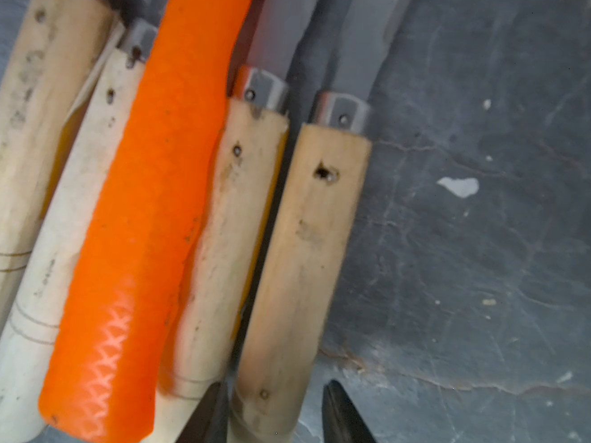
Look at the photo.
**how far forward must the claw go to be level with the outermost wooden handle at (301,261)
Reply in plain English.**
The remaining forward travel before the fingers are even with the outermost wooden handle at (301,261) is 0.5 centimeters.

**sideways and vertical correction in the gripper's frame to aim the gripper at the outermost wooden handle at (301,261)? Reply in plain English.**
The alignment correction needed for the outermost wooden handle at (301,261) in gripper coordinates is 0.6 centimeters to the right and 4.4 centimeters up.

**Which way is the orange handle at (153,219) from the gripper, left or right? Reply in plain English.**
In the photo, the orange handle at (153,219) is found to the left of the gripper.

